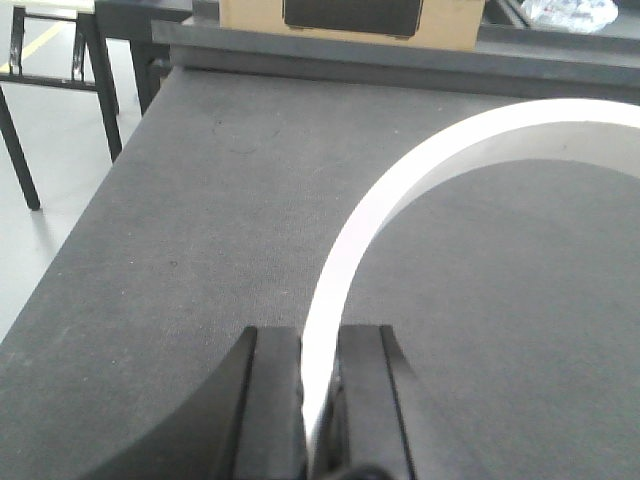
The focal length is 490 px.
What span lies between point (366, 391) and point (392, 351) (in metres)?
0.01

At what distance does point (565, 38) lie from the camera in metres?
1.10

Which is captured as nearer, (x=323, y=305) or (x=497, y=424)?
(x=323, y=305)

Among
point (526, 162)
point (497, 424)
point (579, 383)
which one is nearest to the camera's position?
point (497, 424)

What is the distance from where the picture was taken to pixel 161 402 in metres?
0.42

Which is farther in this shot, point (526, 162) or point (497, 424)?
point (526, 162)

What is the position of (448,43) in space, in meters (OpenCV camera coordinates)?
(0.259, -0.313, 0.903)

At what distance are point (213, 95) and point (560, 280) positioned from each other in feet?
2.01

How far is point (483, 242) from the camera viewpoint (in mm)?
607

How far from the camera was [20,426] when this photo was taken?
1.307ft

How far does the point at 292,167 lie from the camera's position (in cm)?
71.0

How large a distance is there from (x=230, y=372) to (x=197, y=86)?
862 millimetres

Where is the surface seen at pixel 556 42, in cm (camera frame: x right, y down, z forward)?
(56.1, -38.8, 111.6)

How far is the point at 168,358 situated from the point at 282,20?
65.3 cm

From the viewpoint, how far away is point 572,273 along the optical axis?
0.58 metres

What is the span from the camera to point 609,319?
525 millimetres

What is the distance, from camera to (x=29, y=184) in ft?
5.78

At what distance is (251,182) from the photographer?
0.68 metres

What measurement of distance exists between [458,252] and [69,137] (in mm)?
2045

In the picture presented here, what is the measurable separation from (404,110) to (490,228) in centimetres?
31.3

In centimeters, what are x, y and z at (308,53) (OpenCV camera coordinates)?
(0.5, -29.4, 89.9)

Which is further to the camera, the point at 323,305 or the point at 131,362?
the point at 131,362

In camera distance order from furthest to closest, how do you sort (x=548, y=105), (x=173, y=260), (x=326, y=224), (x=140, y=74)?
(x=140, y=74) → (x=326, y=224) → (x=173, y=260) → (x=548, y=105)
